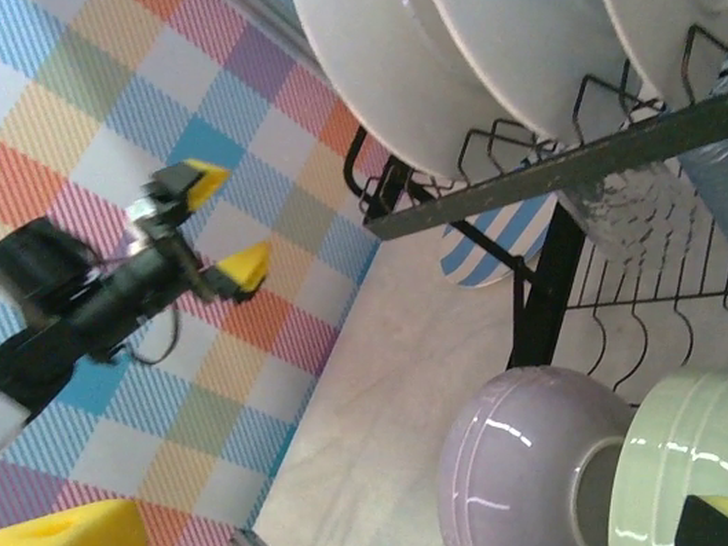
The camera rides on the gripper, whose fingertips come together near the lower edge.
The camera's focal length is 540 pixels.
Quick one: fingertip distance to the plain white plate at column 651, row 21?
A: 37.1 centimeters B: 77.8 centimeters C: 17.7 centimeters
C
